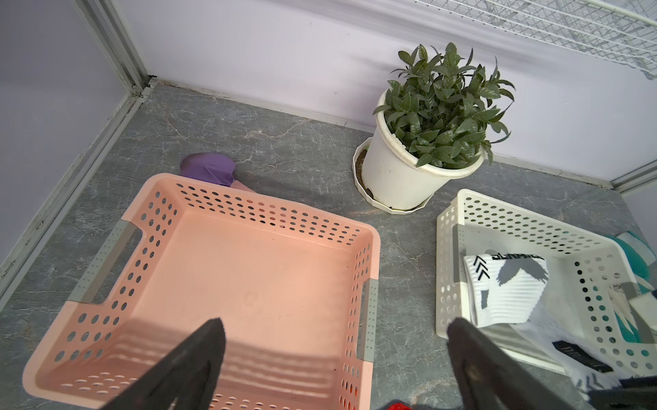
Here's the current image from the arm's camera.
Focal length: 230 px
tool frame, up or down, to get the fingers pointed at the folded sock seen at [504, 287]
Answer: Go down.
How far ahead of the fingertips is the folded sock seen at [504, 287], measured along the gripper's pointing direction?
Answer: Close to 176 mm.
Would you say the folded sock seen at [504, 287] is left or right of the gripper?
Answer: Right, I think.
